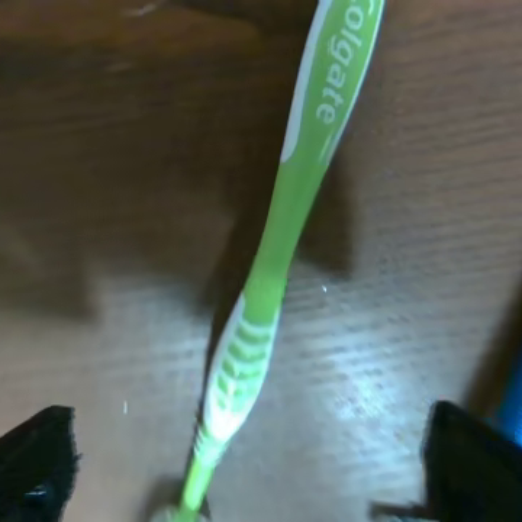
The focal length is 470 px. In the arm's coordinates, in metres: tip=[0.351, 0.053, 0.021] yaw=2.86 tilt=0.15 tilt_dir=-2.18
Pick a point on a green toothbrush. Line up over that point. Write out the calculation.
Green toothbrush: at (274, 276)
Spot straight below the gripper: (231, 369)
Error right in the image ≈ 0.010 m
Error up in the image ≈ 0.025 m
Image right, in the arm's axes = (cos(yaw), sin(yaw)) = (cos(2.86), sin(2.86)) = (-0.961, 0.278)
Image up, in the arm's axes = (-sin(yaw), cos(yaw)) = (-0.278, -0.961)
Move = error right × image right + error up × image up = 0.010 × (-0.961, 0.278) + 0.025 × (-0.278, -0.961) = (-0.017, -0.021) m
New position = tip + move = (0.351, 0.053) + (-0.017, -0.021) = (0.334, 0.032) m
Length of the move = √((-0.017)² + (-0.021)²) = 0.027 m
Already lined up (within 0.02 m)? 0.027 ≥ 0.02, so no
